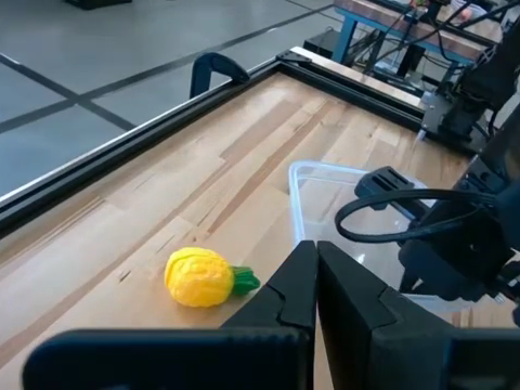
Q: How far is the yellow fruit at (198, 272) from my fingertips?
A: 19.2 centimeters
